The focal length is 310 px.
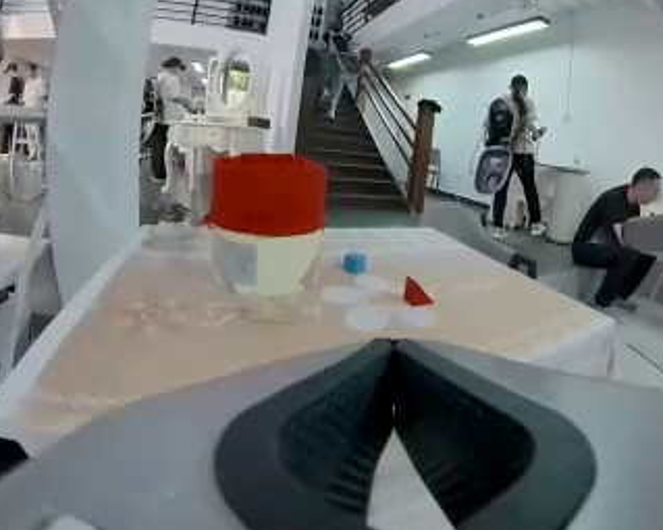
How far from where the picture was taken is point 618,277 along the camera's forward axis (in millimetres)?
1710

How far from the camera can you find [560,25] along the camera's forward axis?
2.25 m

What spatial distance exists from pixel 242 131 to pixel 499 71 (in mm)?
3273

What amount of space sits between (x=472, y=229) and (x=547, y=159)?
254.2cm

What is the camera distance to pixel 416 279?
575mm

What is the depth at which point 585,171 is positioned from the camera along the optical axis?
2.37 m

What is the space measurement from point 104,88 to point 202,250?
0.56 m

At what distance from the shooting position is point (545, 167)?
8.903 ft

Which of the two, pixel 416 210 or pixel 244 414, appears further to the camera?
pixel 416 210

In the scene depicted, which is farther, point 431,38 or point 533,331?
point 431,38

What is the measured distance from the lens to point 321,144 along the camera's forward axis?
3853 mm

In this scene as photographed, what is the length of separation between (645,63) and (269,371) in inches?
145.19

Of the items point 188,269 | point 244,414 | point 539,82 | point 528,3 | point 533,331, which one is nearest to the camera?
point 244,414

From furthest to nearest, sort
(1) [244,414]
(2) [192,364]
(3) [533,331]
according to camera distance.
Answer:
1. (3) [533,331]
2. (2) [192,364]
3. (1) [244,414]

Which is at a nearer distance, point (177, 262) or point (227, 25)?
point (177, 262)

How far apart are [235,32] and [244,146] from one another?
3.64 m

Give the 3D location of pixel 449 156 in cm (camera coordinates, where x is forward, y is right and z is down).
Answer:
(414.9, 172.0, -155.0)

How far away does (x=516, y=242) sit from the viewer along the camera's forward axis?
260.9 centimetres

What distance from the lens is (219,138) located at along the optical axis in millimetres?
2718

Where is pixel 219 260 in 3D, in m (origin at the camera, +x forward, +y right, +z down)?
(0.490, -0.173, -0.003)

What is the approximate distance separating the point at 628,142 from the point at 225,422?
3.52 meters

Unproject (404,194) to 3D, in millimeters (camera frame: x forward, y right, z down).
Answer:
(3689, 883, -853)

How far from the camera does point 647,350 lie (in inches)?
55.62
